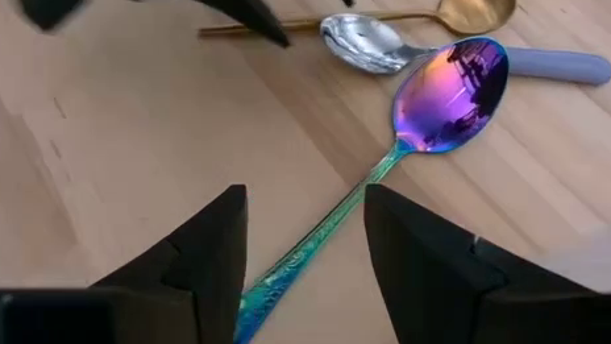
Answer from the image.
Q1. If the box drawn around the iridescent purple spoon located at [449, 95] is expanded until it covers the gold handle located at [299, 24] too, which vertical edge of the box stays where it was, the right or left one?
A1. right

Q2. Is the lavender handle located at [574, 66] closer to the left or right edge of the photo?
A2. right

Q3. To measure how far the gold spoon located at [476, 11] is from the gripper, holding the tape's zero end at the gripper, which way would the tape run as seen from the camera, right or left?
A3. right

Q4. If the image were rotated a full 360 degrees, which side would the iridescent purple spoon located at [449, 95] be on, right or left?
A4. right

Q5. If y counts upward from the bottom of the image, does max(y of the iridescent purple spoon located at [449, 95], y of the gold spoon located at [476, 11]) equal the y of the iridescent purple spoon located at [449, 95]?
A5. no

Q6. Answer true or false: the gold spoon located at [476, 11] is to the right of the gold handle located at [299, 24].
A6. true

